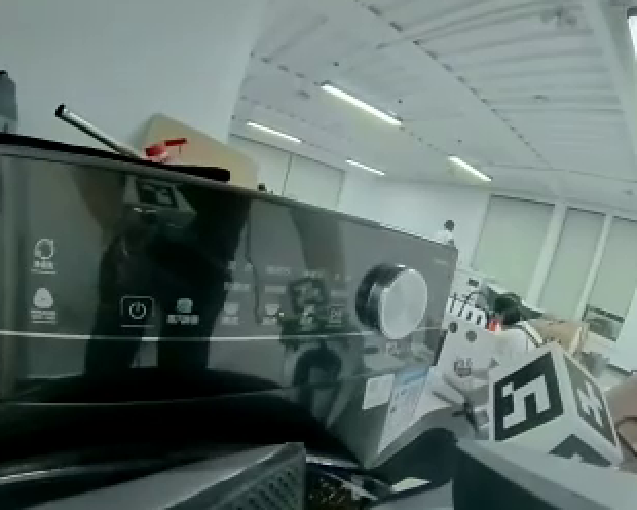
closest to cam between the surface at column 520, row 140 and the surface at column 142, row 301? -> the surface at column 142, row 301
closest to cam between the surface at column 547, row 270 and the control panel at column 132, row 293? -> the control panel at column 132, row 293
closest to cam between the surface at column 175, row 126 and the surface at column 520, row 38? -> the surface at column 175, row 126
